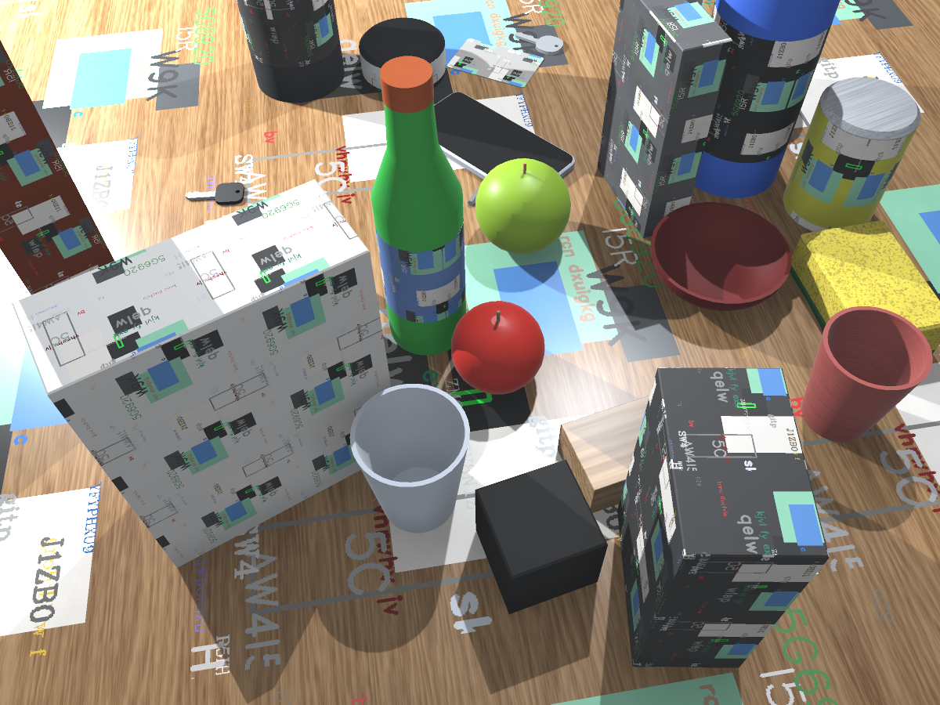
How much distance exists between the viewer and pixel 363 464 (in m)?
0.495

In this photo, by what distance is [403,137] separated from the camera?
1.638ft

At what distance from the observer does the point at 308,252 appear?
17.16 inches

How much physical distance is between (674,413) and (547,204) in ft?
0.928

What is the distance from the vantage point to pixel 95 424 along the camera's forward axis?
41.6cm

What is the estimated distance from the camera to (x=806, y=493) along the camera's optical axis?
39.1 cm

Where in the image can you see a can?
(401, 44)

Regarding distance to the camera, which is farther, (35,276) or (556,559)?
(35,276)

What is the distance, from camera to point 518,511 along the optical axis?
50.4 centimetres

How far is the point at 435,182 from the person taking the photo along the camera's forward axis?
52.5 cm

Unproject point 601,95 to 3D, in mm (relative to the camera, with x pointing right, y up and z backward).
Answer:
(129, 253, -833)

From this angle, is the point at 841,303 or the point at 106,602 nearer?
the point at 106,602

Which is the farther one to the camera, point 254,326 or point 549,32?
point 549,32

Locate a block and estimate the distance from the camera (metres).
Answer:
[539,536], 0.495 metres

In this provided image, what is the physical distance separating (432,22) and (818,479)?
618 mm

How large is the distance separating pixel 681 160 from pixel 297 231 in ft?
1.121

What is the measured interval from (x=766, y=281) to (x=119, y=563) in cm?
51.6

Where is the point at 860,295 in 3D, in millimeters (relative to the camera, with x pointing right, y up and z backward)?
(288, 42, -625)

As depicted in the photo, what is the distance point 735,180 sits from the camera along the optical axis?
28.68 inches
